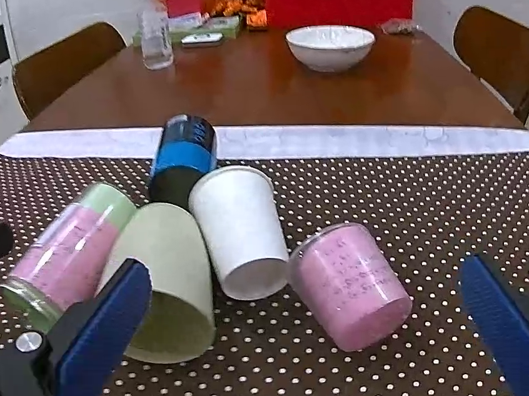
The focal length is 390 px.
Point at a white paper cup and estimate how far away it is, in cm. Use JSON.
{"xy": [241, 228], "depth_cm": 26.7}
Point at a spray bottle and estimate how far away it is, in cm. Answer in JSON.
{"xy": [155, 28], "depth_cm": 73.4}
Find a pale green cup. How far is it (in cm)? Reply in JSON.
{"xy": [166, 283], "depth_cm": 20.0}
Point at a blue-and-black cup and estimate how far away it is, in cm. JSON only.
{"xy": [181, 158], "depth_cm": 33.6}
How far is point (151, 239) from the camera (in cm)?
23.2
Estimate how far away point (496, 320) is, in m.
0.084
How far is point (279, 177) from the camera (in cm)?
41.4
